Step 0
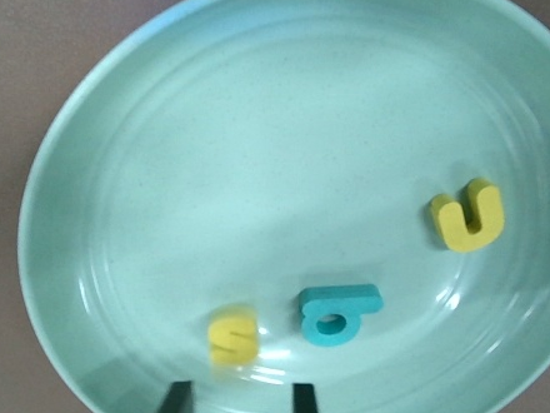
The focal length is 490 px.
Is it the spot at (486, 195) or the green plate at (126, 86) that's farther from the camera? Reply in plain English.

My answer is the spot at (486, 195).

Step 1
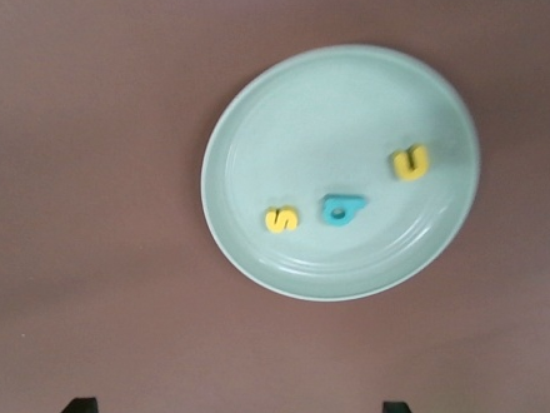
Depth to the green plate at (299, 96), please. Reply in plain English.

I'd estimate 33.8 cm.

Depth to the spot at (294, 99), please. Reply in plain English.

Roughly 33.9 cm from the viewpoint.

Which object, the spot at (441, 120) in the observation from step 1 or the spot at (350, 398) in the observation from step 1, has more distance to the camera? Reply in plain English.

Looks like the spot at (350, 398) in the observation from step 1.

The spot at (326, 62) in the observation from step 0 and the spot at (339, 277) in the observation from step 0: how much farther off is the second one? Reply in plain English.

Just about 3.6 cm.

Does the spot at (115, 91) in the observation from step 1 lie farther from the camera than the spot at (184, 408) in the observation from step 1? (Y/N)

N

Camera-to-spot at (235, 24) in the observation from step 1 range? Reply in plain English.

Depth: 31.8 cm.

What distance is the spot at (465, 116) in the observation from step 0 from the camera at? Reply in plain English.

That's 16.4 cm.

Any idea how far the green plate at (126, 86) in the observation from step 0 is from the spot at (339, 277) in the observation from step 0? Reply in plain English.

I get 10.4 cm.

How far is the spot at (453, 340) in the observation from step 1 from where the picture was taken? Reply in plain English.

That's 45.6 cm.

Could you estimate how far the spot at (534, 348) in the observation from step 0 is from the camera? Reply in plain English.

It's about 18.8 cm away.

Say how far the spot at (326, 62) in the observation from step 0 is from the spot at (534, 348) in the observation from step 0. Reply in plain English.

That's roughly 13.9 cm.

